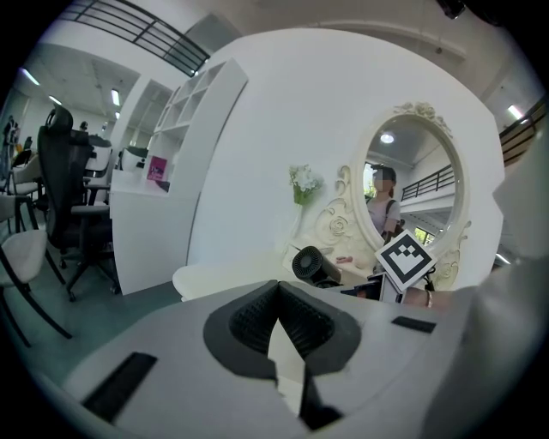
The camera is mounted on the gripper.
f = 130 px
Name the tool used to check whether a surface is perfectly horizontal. A spirit level
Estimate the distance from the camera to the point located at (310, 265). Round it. 24 cm.
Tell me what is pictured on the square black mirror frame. The mirror frame is oval and cream-white, not square and black.
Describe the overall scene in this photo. A wide-angle view shows a bright indoor space with a white vanity table against a white wall, topped by an ornate oval mirror. To the left are a white shelving unit and several chairs on a greenish floor. Dark gripper jaws are in the foreground.
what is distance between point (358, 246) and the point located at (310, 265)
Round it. 30 cm.
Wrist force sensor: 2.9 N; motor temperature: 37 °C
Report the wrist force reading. 2.9 N
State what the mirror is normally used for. It is normally used for looking at one's own reflection, such as when grooming.
